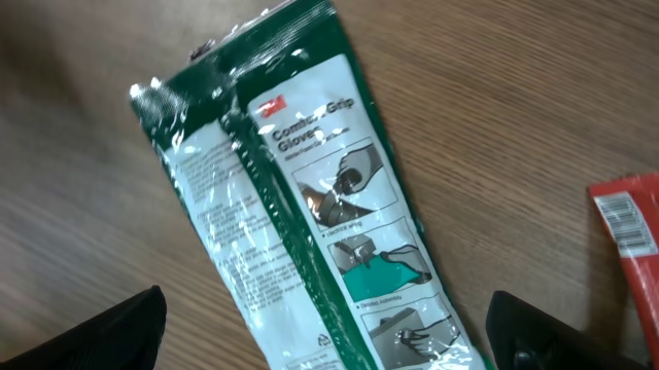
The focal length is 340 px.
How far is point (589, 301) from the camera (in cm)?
19.0
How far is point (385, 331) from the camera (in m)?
0.195
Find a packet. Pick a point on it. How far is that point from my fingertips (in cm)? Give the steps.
Where the fingertips would meet: at (325, 306), depth ~ 9.5 cm
Packet: at (264, 128), depth ~ 18.8 cm
Ahead = object depth - fingertip depth = 18.8 - 9.5 = 9.3 cm
Right of the fingertips ~ -3.5 cm
Down from the fingertips ~ -6.6 cm
Straight-line distance = sqrt(ahead**2 + right**2 + down**2) = sqrt(9.3**2 + (-3.5)**2 + (-6.6)**2) = 11.9 cm
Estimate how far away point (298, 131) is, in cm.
18.5
